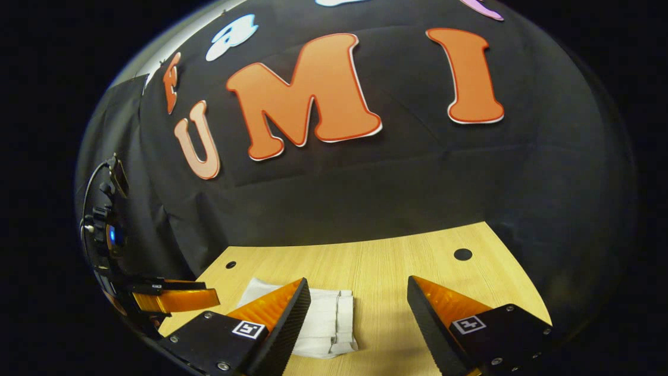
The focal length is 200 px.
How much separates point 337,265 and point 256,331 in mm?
514

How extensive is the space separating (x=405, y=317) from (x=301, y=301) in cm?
33.0

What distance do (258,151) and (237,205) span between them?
0.28 m

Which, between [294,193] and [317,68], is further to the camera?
[294,193]

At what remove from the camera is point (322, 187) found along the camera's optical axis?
1.699 feet

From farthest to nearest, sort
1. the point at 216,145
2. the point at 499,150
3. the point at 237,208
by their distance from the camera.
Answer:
the point at 237,208 > the point at 216,145 > the point at 499,150

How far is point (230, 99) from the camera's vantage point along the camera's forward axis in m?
0.42

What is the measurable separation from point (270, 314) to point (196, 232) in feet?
2.97

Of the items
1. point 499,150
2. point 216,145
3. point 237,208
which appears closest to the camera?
point 499,150

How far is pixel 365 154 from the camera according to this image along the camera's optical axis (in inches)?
17.32

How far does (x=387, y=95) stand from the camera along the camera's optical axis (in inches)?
13.84

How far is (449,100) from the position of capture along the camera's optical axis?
1.050 feet

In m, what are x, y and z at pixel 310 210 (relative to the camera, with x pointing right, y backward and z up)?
(-0.072, -0.574, -0.075)

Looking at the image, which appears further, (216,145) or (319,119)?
(216,145)

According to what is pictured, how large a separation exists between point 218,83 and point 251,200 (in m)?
0.45

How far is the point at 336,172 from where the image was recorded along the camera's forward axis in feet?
1.58

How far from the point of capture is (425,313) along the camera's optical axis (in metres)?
0.08

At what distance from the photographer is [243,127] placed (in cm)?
46.5

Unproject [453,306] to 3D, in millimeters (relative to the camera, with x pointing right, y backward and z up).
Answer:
(70, -75, -80)

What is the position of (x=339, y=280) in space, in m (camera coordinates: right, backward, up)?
(0.009, -0.471, -0.289)

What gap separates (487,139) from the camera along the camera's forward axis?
0.34 metres

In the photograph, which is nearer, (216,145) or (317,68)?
(317,68)

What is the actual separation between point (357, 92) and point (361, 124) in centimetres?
8.6
